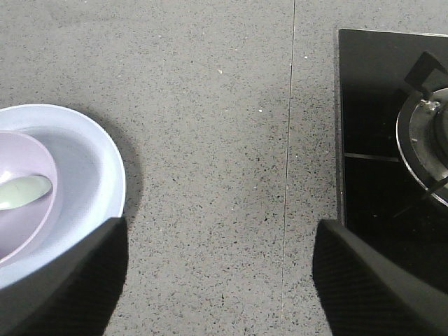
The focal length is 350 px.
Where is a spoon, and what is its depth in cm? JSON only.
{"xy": [19, 192], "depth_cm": 33.6}
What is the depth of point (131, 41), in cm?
47.9
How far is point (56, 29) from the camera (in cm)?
49.4
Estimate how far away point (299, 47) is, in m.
0.47
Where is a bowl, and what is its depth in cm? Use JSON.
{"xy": [25, 224], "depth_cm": 34.8}
